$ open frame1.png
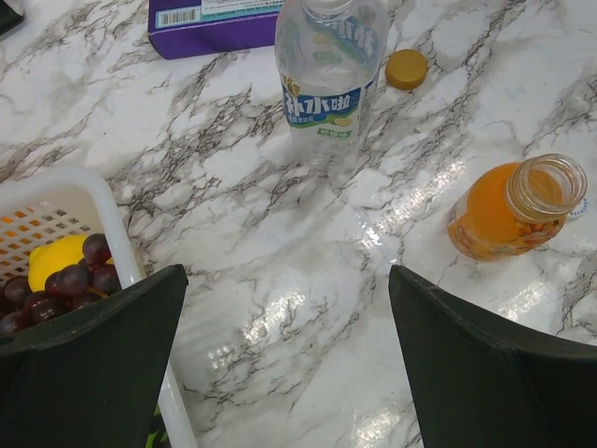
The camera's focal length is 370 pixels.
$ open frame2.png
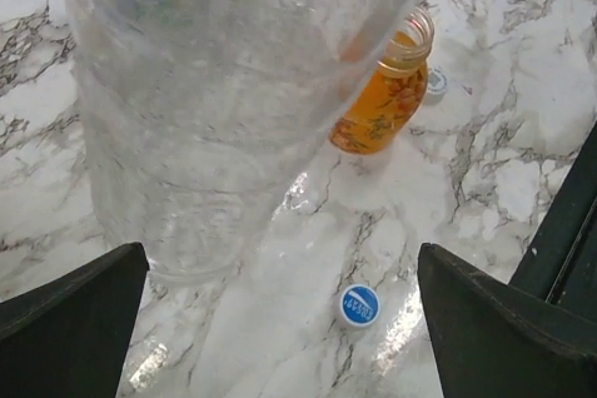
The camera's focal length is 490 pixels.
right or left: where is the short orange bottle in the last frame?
Right.
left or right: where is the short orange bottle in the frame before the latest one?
Right.
